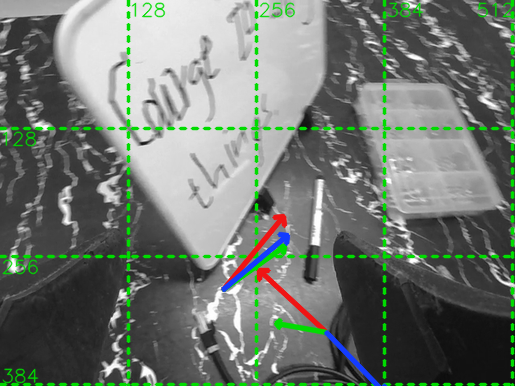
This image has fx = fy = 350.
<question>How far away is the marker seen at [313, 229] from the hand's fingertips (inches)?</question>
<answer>11.8 in</answer>
